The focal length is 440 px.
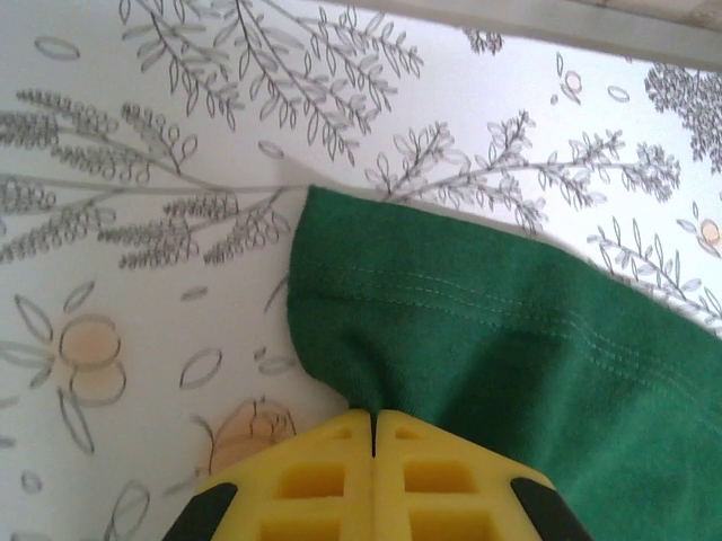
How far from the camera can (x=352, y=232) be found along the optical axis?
0.102 meters

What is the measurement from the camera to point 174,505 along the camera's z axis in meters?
0.086

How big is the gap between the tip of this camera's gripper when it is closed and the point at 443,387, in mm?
19

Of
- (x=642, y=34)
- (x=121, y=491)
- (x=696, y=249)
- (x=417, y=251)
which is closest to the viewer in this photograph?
(x=121, y=491)

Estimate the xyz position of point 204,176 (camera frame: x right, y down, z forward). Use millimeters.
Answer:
(-35, -21, 96)

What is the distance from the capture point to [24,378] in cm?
8.2

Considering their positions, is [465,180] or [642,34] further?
[642,34]

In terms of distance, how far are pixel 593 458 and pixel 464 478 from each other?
5.7cm

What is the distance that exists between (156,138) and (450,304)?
0.075 m

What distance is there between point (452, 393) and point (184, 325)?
6.1cm

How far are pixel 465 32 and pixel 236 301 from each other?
95 millimetres

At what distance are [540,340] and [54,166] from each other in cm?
11.4

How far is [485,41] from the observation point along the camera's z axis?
0.122m

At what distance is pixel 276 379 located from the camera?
0.094m

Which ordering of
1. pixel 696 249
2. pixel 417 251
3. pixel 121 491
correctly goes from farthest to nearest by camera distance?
pixel 696 249, pixel 417 251, pixel 121 491

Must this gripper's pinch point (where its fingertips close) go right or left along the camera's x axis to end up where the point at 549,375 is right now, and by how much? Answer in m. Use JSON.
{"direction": "right", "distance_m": 0.043}

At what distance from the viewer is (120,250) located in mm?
89

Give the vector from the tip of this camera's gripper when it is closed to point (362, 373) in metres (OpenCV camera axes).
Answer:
(-0.002, -0.012, 0.002)

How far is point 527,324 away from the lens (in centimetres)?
10.8

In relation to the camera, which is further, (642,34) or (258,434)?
(642,34)

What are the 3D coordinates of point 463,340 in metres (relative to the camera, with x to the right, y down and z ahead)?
(0.023, 0.016, 0.104)

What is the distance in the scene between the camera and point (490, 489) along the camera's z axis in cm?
6.1

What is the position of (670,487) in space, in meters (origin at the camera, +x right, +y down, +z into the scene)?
(0.080, 0.057, 0.114)

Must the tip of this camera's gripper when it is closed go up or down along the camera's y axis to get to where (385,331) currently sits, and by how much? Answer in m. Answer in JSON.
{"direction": "up", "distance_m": 0.021}

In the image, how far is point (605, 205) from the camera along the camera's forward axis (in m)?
0.126

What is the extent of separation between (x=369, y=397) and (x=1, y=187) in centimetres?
8.5
